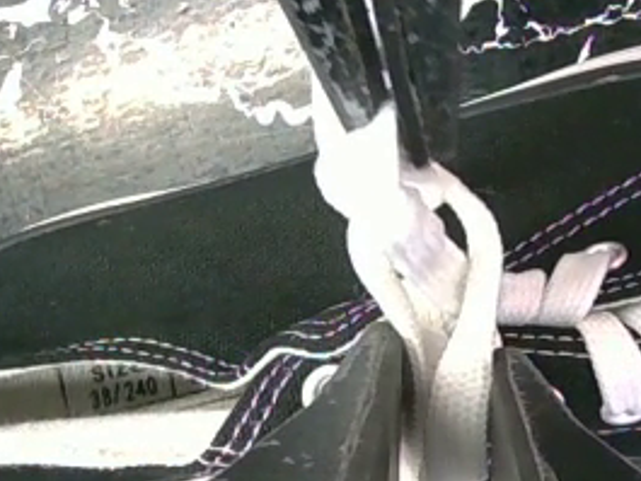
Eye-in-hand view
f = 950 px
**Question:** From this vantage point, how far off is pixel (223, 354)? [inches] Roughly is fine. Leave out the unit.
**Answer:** 7

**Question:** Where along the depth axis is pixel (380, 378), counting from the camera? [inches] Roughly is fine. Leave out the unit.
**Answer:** 5

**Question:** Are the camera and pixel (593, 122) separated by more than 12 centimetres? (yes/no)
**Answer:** Yes

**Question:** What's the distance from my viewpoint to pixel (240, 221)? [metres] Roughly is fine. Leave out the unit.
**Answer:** 0.20

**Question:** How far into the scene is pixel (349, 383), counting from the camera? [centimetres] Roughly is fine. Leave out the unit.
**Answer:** 12

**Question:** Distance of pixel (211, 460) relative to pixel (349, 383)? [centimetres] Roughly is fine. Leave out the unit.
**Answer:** 4

